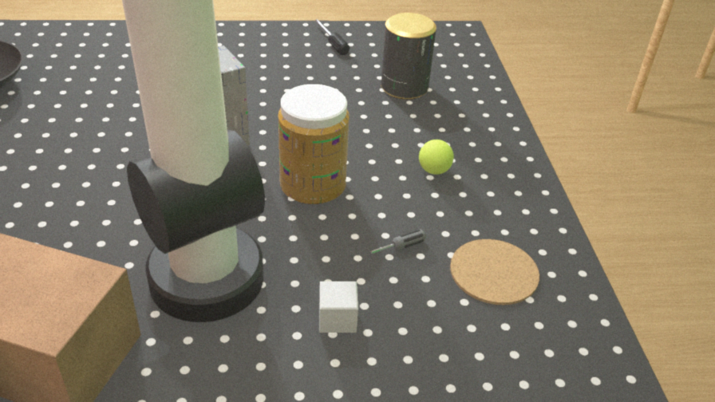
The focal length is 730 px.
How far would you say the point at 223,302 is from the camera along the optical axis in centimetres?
73.8

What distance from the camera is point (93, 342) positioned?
64.9 cm

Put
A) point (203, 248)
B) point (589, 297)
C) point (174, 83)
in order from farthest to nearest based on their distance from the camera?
point (589, 297), point (203, 248), point (174, 83)

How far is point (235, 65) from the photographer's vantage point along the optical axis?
91.8cm

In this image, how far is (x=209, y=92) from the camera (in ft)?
2.05

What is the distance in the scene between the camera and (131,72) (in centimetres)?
112.7

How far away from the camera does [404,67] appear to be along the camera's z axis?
3.497 feet

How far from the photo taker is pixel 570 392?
2.324 feet

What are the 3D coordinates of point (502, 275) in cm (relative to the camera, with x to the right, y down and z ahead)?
(16.4, 8.4, 82.1)

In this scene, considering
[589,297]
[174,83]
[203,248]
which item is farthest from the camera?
[589,297]

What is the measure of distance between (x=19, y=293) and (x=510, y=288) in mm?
497

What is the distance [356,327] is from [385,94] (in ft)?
1.55

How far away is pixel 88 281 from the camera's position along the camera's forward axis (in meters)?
0.66

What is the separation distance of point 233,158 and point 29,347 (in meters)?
0.24

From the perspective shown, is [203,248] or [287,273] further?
[287,273]

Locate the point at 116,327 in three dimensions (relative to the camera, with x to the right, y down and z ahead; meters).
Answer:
(-0.226, 0.119, 0.682)

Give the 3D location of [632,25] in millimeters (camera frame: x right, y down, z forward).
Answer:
(1035, -662, 2735)

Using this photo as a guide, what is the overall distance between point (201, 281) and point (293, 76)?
485mm

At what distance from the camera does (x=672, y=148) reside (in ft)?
6.95

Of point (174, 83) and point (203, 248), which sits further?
point (203, 248)

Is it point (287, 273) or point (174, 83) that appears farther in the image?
point (287, 273)

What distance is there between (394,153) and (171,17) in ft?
1.57

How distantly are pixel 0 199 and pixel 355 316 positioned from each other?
1.553ft
